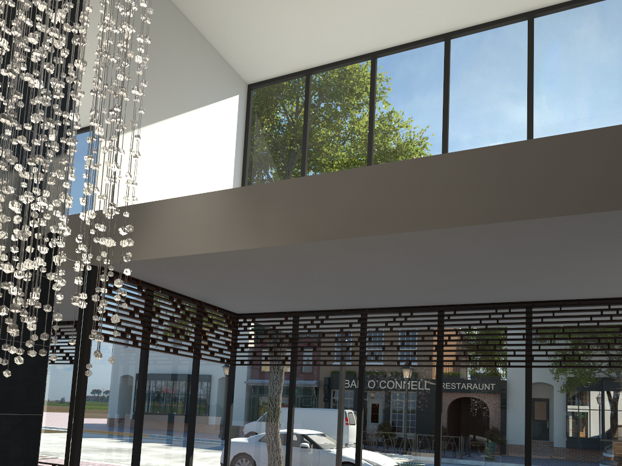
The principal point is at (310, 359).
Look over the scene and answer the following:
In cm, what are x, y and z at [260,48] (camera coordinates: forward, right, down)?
(632, -61, -374)

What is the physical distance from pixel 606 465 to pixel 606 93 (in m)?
3.62

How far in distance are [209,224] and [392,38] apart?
146 inches

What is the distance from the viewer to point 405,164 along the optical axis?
3.47 meters

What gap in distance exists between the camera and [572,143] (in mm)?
3044

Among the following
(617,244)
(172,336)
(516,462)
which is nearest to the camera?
(617,244)

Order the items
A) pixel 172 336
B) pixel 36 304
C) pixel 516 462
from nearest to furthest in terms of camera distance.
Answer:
pixel 36 304 → pixel 516 462 → pixel 172 336

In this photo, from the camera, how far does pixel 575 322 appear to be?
4.96 meters

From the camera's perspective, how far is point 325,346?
603cm

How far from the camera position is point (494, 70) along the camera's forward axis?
565cm

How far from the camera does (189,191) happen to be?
5915 millimetres

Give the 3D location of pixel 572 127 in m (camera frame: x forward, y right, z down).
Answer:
(5.25, 2.62, -2.32)

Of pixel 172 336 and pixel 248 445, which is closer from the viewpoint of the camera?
pixel 172 336

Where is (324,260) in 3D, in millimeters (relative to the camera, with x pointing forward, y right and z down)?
(4130, 108, -774)

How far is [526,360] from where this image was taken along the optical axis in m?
5.11

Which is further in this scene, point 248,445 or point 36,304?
point 248,445

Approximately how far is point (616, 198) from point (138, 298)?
162 inches

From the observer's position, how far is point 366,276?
456 cm

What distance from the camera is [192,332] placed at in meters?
5.79

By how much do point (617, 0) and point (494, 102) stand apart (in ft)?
4.63

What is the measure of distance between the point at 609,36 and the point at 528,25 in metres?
0.81

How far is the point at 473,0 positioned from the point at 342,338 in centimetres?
377

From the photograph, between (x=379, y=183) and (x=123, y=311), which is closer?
(x=379, y=183)
